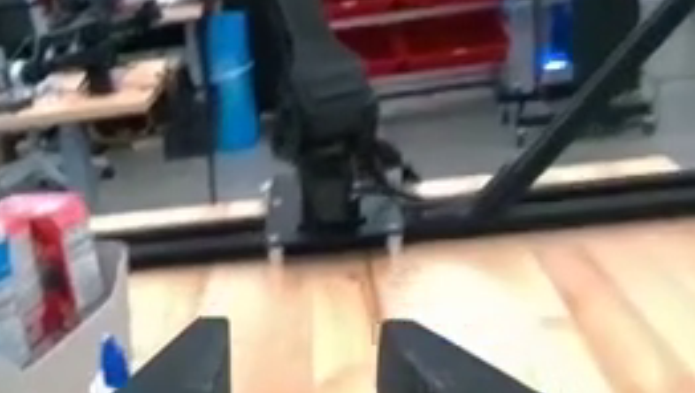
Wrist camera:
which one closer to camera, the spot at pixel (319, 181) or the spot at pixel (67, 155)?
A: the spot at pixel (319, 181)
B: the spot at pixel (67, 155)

A: the spot at pixel (319, 181)

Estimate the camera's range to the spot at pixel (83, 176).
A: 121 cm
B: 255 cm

B: 255 cm

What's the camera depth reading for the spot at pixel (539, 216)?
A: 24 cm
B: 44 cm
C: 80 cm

C: 80 cm

